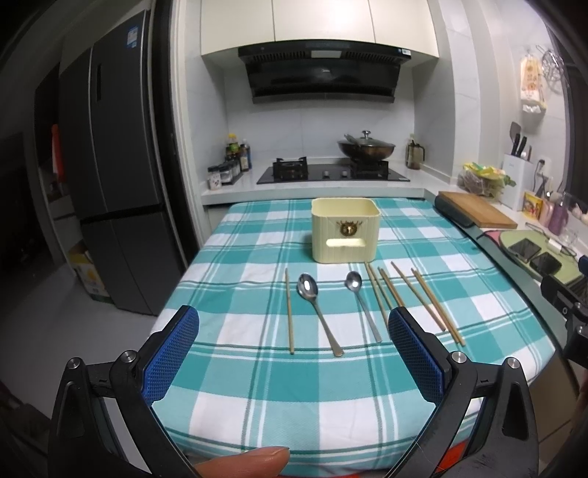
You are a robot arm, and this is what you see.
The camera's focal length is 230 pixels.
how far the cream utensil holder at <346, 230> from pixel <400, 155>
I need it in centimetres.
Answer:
121.9 centimetres.
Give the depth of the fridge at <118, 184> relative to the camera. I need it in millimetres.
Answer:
884 millimetres.
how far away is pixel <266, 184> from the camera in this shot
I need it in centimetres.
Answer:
101.6 centimetres.
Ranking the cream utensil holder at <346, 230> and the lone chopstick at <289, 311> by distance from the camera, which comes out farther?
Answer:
The cream utensil holder.
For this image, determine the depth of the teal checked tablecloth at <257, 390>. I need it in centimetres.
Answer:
27.6 centimetres.
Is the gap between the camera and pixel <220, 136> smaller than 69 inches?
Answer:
Yes.
